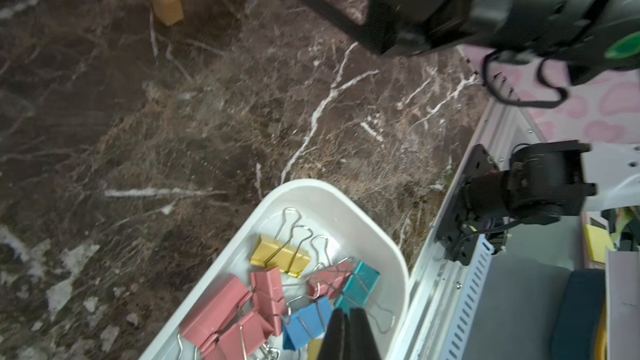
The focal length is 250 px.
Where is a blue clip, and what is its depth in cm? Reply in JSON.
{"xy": [303, 325], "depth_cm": 22.0}
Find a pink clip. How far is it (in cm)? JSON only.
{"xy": [268, 298], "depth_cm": 21.6}
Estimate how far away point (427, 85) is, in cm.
41.8
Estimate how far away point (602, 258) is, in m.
0.56
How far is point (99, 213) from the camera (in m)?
0.19
